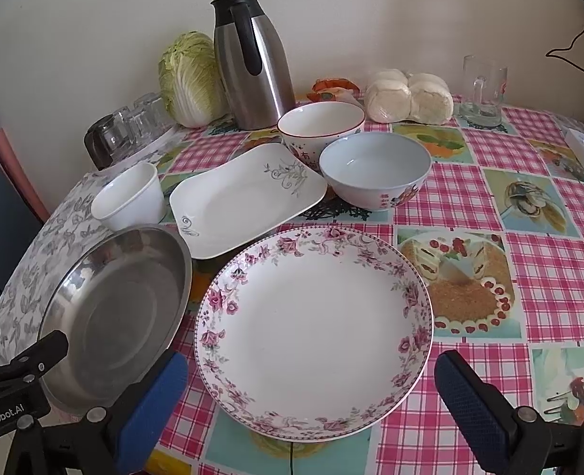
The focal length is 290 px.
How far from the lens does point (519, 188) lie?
0.288m

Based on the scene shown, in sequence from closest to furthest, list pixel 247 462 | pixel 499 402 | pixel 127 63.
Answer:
1. pixel 499 402
2. pixel 247 462
3. pixel 127 63

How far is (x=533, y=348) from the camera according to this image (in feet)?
0.538

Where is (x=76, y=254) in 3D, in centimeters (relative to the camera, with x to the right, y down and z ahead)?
(-36.2, 1.7, 39.1)

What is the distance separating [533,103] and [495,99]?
282 mm

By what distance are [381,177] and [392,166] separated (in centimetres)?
2.2

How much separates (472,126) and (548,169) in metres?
0.157

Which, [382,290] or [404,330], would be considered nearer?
[404,330]

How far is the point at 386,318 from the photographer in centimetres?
21.3

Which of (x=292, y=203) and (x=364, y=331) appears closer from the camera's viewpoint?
(x=364, y=331)

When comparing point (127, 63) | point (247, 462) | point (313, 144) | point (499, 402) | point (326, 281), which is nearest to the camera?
point (499, 402)

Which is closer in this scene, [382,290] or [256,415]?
[256,415]

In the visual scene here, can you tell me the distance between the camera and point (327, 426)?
0.156m

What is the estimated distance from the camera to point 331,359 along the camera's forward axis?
20.0cm

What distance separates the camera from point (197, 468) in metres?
0.158

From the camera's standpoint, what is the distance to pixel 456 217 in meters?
0.278

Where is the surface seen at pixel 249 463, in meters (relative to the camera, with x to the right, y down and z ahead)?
(-0.033, 0.155, 0.157)

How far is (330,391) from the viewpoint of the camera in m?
0.183

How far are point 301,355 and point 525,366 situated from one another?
0.183 metres

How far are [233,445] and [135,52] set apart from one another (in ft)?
2.911

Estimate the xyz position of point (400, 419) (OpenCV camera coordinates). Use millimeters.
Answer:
(73, 123, 161)

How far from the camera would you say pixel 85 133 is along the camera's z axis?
2.709 feet

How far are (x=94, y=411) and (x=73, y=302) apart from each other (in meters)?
0.333
